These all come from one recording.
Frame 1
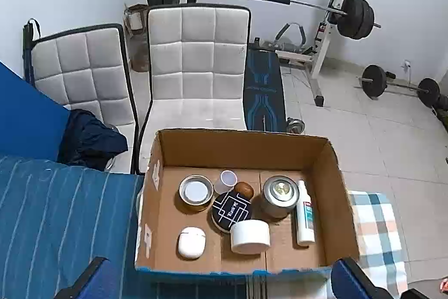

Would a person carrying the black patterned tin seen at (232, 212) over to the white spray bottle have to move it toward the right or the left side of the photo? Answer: Right
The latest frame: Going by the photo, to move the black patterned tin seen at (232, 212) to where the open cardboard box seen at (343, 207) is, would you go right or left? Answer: Right
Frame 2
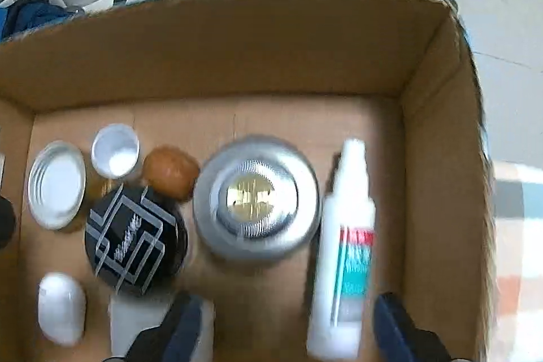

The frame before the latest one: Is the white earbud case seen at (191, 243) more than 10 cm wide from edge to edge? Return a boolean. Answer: False
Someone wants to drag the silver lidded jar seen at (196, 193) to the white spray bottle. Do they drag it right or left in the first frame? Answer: Right
